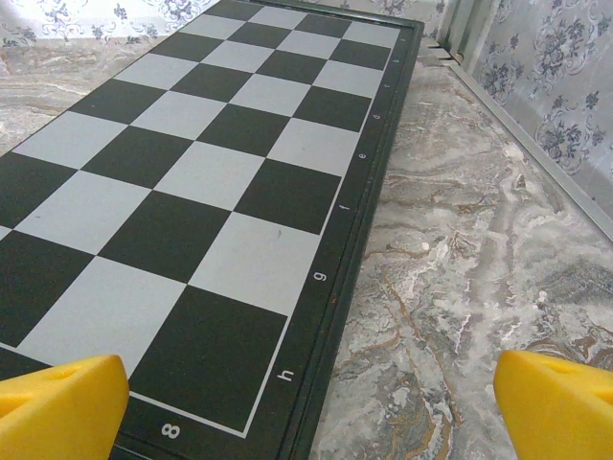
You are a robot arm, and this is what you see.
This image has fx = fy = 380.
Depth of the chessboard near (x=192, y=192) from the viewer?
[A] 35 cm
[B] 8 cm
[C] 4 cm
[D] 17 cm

D

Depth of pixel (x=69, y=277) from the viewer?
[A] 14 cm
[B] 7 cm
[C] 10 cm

A

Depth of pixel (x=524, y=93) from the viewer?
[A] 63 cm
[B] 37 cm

B

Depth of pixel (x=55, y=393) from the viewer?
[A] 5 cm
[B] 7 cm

B

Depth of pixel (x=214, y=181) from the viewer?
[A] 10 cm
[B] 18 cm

B

